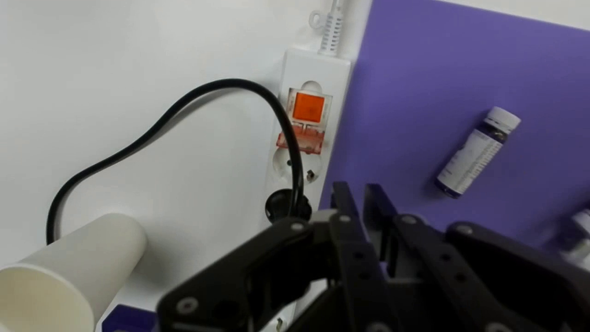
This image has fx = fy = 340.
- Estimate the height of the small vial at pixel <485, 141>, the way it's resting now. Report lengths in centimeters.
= 2.3
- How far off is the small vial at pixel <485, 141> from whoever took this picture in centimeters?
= 26.3
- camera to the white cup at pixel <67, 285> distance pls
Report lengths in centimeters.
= 24.5
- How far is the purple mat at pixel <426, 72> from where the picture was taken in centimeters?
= 27.0
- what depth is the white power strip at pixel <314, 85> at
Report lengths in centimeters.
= 24.8
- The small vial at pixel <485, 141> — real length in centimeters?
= 7.7
